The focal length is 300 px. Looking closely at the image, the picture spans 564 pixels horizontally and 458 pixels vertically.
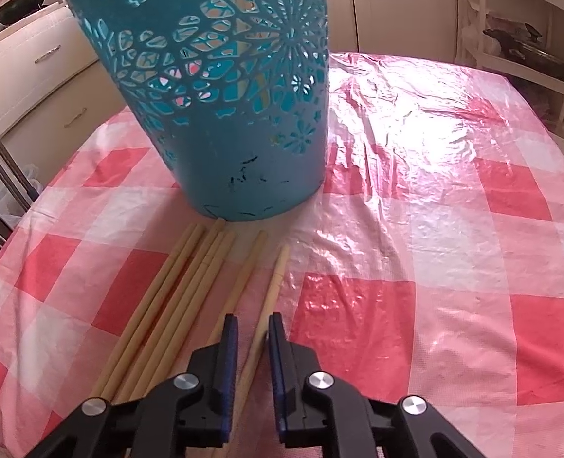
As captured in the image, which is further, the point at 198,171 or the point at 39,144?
the point at 39,144

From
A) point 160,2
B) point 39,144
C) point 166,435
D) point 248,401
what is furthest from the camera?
point 39,144

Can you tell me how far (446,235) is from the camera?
0.480ft

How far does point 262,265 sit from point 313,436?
9.7 cm

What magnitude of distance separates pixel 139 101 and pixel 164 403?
0.121 meters

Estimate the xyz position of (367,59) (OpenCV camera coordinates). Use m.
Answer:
(0.110, -0.212, 0.321)

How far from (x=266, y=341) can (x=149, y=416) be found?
2.80 inches

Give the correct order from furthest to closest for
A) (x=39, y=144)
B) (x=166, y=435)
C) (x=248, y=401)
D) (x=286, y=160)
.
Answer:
(x=39, y=144) → (x=286, y=160) → (x=248, y=401) → (x=166, y=435)

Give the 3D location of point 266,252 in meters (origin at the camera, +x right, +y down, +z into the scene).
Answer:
(-0.008, 0.012, 0.157)

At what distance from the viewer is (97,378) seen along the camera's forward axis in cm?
11.6

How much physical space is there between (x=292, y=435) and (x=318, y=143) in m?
0.140

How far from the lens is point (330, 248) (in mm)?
153

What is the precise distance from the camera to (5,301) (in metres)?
0.154

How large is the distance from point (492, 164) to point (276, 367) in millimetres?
206

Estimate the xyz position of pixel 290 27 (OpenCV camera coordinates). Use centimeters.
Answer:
(0.5, -8.0, 10.0)

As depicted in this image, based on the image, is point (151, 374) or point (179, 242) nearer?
point (151, 374)

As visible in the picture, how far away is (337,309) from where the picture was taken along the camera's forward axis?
5.08 inches

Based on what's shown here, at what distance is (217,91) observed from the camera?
109 millimetres

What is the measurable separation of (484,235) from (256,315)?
0.133 meters

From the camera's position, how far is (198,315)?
0.137m

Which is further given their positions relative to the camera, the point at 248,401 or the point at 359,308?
the point at 359,308

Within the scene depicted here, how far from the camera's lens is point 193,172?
14.7 centimetres

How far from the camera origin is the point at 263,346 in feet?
0.402
